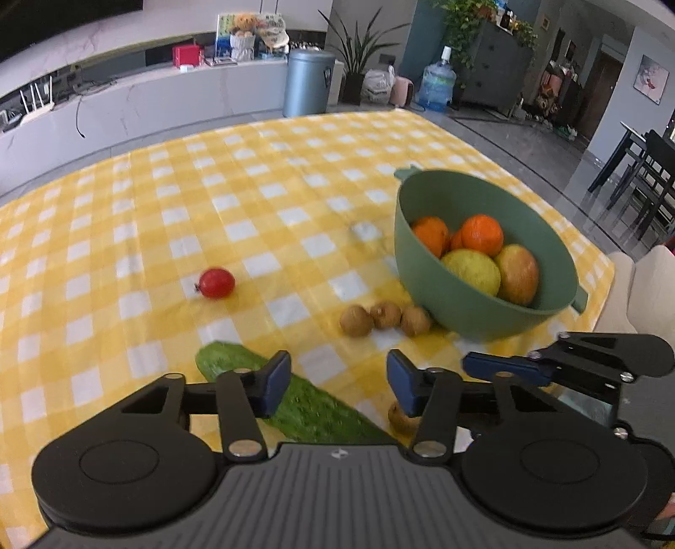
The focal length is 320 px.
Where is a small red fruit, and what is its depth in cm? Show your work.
Location: (216, 283)
Edge pixels: (209, 298), (223, 268)
Size in the image = sqrt((223 - 209)^2 + (298 - 268)^2) = 33 px
Physical size ≈ 2.7 cm
Depth = focal length * physical size / size in the image = 320 * 2.7 / 33 = 26.2 cm
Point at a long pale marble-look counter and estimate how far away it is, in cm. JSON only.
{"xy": [168, 97], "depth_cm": 119.4}
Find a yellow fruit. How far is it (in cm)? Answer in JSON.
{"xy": [472, 270], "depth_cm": 24.8}
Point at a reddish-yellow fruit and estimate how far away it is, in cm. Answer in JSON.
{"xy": [517, 273], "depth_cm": 26.7}
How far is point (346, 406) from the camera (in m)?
0.183
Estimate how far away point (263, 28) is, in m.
1.331
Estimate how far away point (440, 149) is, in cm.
56.4
